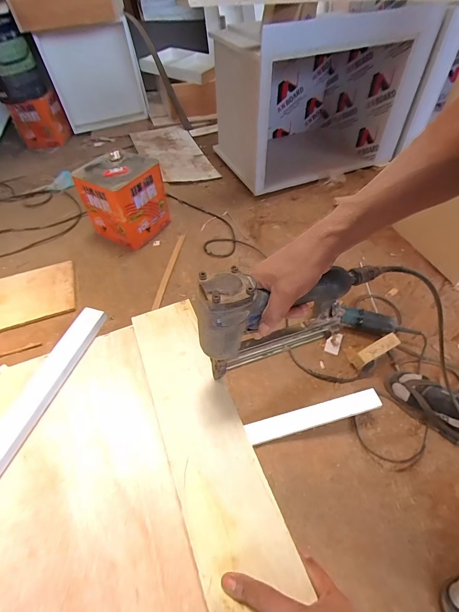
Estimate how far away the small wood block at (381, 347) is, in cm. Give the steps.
Edges: (360, 359), (397, 336)
Real span ≈ 12.5 cm
Span in the image = √((397 - 360)² + (359 - 336)²) = 44 px
Focal length ≈ 300 px
Distance from the camera = focal length · real span / span in the image = 300 · 12.5 / 44 = 85.2 cm
